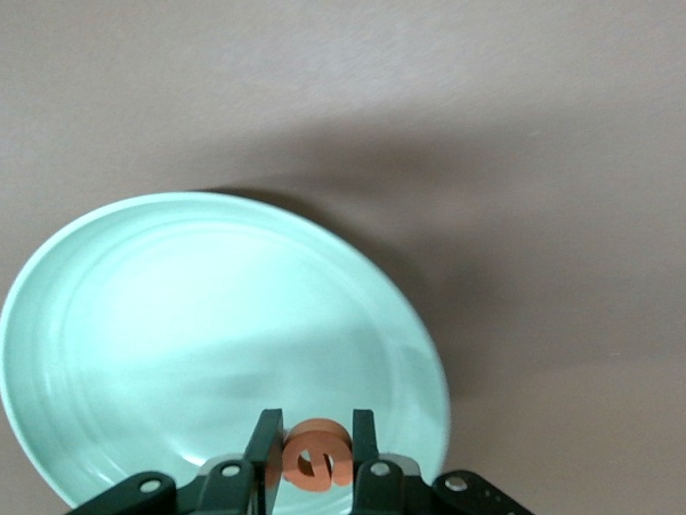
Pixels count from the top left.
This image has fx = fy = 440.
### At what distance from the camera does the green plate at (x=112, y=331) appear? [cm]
20.2cm

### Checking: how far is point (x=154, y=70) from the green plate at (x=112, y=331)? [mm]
116mm

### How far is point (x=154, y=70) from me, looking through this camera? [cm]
17.4cm

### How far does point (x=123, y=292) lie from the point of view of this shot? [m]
0.195m

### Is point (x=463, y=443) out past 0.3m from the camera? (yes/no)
no

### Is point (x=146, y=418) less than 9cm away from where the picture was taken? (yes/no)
no

